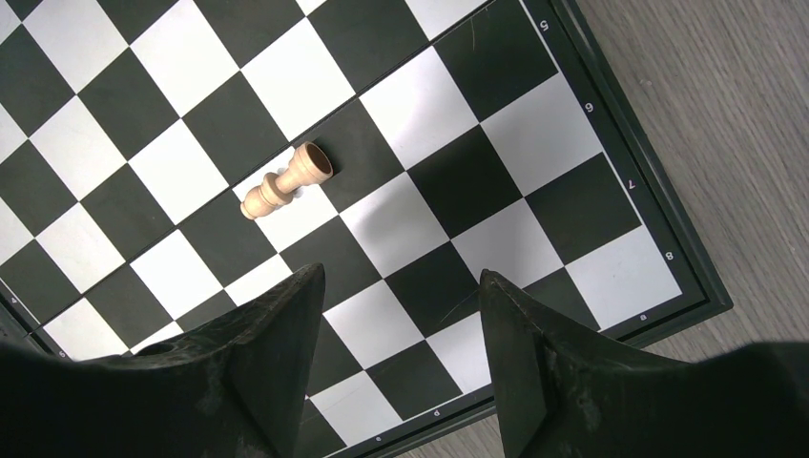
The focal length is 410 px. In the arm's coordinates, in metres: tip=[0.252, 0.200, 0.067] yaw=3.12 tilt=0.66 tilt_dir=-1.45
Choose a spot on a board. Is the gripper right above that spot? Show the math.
Board: at (453, 97)
Where the gripper would land: (408, 250)
Gap right in the picture: about 0.018 m
Gap up in the picture: about 0.065 m
Picture right, in the arm's axes = (cos(yaw), sin(yaw)) = (cos(3.12), sin(3.12)) = (-1.000, 0.022)
Picture up, in the arm's axes = (-sin(yaw), cos(yaw)) = (-0.022, -1.000)
Move = gap right * picture right + gap up * picture up = 0.018 * (-1.000, 0.022) + 0.065 * (-0.022, -1.000) = (-0.019, -0.065) m
Goal = tip + move = (0.252, 0.200) + (-0.019, -0.065) = (0.233, 0.135) m
Distance to move = sqrt((-0.019)^2 + (-0.065)^2) = 0.068 m
Lined up (within 0.02 m)? 0.068 >= 0.02, so no
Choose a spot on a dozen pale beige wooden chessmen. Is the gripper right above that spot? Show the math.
Dozen pale beige wooden chessmen: at (310, 171)
Where the gripper would land: (408, 250)
Gap right in the picture: about -0.038 m
Gap up in the picture: about 0.036 m
Picture right, in the arm's axes = (cos(yaw), sin(yaw)) = (cos(3.12), sin(3.12)) = (-1.000, 0.022)
Picture up, in the arm's axes = (-sin(yaw), cos(yaw)) = (-0.022, -1.000)
Move = gap right * picture right + gap up * picture up = -0.038 * (-1.000, 0.022) + 0.036 * (-0.022, -1.000) = (0.037, -0.037) m
Goal = tip + move = (0.252, 0.200) + (0.037, -0.037) = (0.289, 0.163) m
Distance to move = sqrt(0.037^2 + (-0.037)^2) = 0.052 m
Lined up (within 0.02 m)? 0.052 >= 0.02, so no
